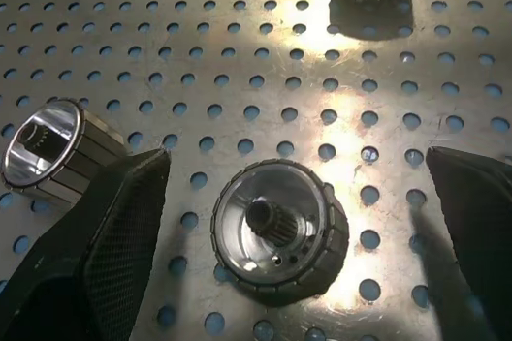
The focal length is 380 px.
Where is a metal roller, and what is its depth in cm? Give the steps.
Pixel: (59, 148)
Edges: (22, 191), (96, 117)
Apparent size = √((96 − 22)² + (191 − 117)²) = 105 px
Real size ≈ 3.4 cm
Distance from the camera = focal length × real size ÷ apparent size = 380 × 3.4 ÷ 105 = 12.3 cm
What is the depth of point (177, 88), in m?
0.165
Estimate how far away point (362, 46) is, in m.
0.162
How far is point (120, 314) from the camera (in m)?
0.070
